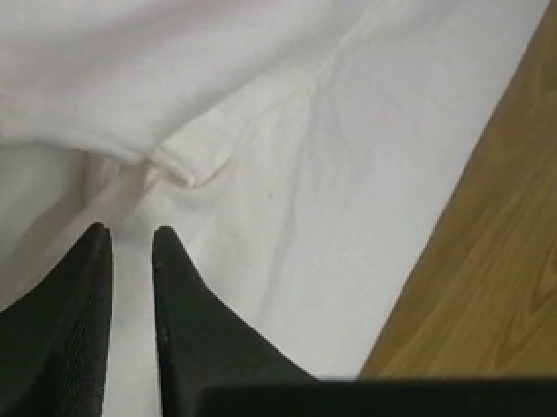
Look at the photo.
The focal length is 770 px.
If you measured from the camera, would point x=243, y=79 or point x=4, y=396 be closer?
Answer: Point x=4, y=396
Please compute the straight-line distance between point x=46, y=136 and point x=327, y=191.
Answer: Approximately 9.8 centimetres
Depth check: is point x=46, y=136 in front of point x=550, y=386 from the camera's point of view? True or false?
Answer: False
